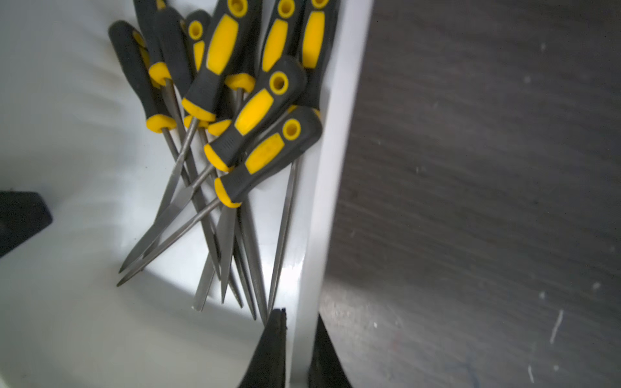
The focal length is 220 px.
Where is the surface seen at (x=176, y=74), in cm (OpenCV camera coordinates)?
(-6.6, -6.0, 11.6)

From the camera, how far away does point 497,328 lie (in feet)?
0.364

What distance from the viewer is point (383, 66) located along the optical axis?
115mm

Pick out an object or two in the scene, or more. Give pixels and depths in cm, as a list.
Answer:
- tub (188,330): 13.9 cm

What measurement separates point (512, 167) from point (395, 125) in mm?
57

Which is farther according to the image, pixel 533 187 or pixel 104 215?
pixel 104 215

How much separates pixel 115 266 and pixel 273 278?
111 mm

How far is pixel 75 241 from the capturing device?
0.128 meters

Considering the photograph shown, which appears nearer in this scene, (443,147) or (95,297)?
(443,147)

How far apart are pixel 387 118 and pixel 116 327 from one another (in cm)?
19.7

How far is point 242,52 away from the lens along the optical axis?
109 millimetres

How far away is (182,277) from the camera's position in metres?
0.144

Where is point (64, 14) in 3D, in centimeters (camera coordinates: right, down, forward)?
(-11.3, -8.1, 10.4)

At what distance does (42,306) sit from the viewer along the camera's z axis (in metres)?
0.117

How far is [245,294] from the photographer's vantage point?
0.436 ft

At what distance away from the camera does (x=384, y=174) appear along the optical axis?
0.388 feet

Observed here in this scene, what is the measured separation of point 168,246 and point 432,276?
0.522 ft
